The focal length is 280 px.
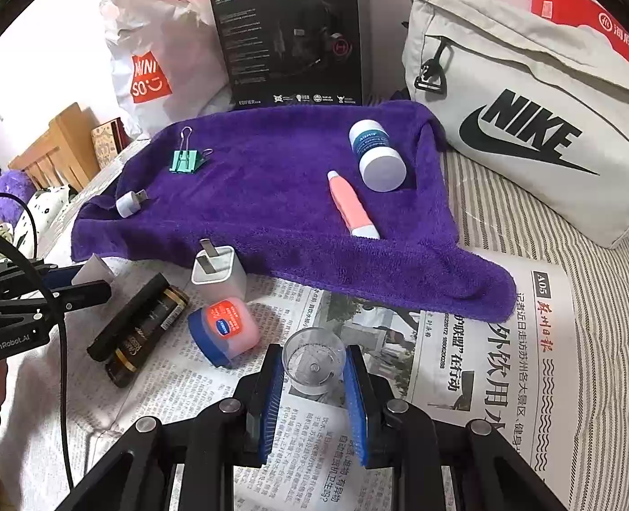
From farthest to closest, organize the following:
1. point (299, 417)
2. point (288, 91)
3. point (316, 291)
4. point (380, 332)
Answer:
point (288, 91) > point (316, 291) > point (380, 332) > point (299, 417)

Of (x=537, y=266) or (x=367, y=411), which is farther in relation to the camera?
(x=537, y=266)

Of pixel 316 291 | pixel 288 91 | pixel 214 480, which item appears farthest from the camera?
pixel 288 91

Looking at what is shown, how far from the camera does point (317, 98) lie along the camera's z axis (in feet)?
1.194

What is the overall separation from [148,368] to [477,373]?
198mm

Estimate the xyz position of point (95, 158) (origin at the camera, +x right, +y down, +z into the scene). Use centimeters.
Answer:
(-72.5, -34.8, 67.6)

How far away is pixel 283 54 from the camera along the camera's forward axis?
318 mm

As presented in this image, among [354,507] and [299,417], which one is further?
[299,417]

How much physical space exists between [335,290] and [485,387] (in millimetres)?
105

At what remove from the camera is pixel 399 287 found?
0.148 meters

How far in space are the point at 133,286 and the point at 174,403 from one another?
0.111m

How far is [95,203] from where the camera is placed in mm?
228

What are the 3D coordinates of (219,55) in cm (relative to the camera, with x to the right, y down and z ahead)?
(-14.9, -32.5, 34.2)

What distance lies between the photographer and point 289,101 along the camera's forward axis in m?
0.381

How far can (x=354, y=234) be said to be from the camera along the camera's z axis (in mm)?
179

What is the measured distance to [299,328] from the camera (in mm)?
156

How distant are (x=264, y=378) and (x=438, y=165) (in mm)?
187

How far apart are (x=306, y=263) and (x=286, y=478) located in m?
0.116

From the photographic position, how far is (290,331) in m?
0.156

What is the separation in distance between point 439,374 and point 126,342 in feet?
0.633

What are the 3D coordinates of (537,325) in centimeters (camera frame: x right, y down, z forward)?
(14.0, 4.0, 12.9)

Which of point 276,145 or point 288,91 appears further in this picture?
point 288,91

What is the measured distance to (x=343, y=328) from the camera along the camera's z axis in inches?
6.02
